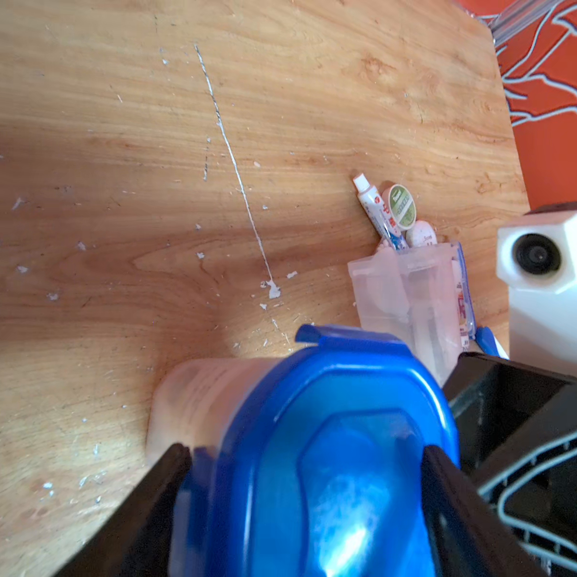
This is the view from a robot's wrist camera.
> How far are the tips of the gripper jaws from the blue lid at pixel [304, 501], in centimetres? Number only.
2.0
